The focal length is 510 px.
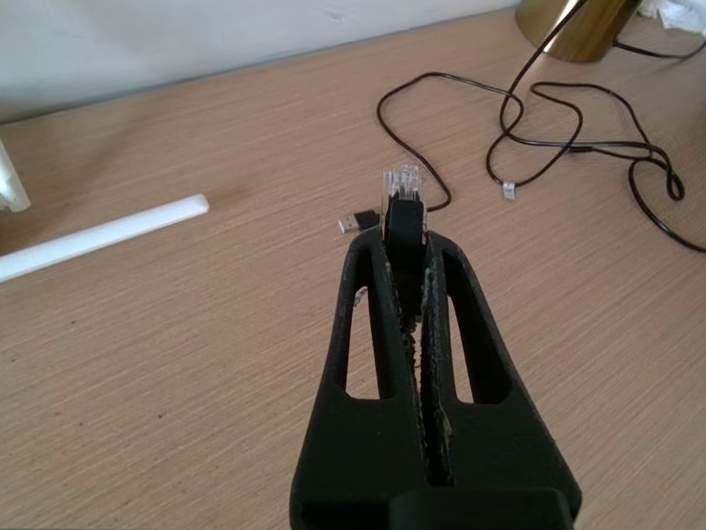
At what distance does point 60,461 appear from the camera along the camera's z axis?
0.882 ft

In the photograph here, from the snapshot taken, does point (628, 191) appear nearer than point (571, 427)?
No

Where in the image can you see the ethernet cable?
(401, 203)

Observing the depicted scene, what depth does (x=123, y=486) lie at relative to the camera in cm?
26.8

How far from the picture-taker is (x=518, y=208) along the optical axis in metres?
0.429

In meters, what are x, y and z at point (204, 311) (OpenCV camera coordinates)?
(-0.095, 0.030, 0.326)

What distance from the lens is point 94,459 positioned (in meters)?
0.272

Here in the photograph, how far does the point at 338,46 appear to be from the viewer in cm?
49.8

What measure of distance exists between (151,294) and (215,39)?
0.219m

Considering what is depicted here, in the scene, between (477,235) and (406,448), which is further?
(477,235)

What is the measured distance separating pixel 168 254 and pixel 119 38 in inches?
6.40

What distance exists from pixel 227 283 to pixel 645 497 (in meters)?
0.301

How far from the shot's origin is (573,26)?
53.3 centimetres

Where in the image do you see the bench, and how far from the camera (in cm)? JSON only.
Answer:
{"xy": [171, 389], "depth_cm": 29.8}

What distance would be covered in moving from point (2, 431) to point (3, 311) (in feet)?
0.236

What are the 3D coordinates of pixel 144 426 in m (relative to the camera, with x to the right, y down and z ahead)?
(-0.117, 0.091, 0.285)

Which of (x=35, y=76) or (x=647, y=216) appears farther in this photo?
(x=647, y=216)

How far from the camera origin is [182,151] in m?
0.390

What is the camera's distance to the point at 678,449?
0.339 metres
